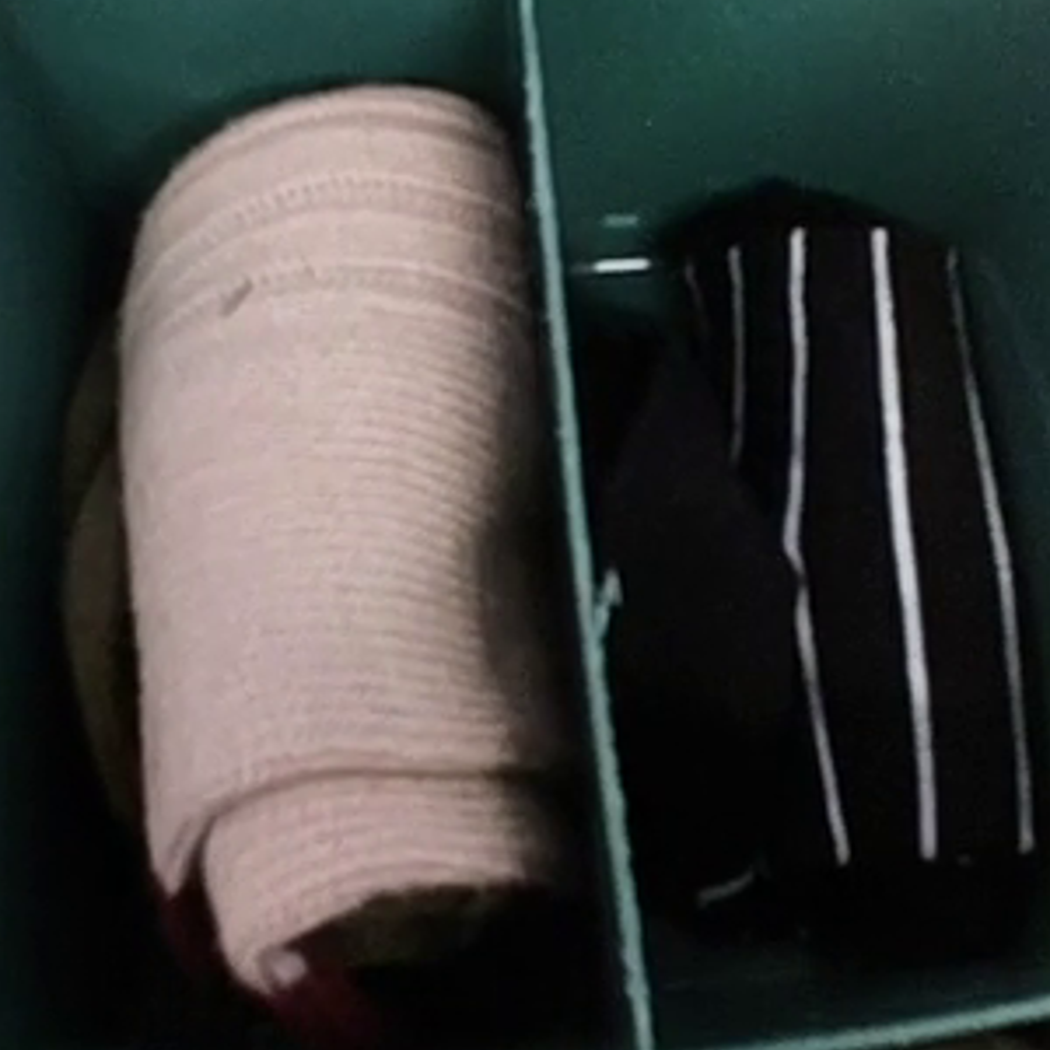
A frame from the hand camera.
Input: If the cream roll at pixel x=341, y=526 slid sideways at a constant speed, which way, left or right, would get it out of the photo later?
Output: right
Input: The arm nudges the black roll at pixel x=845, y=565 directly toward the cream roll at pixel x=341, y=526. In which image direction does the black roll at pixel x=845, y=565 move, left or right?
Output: left
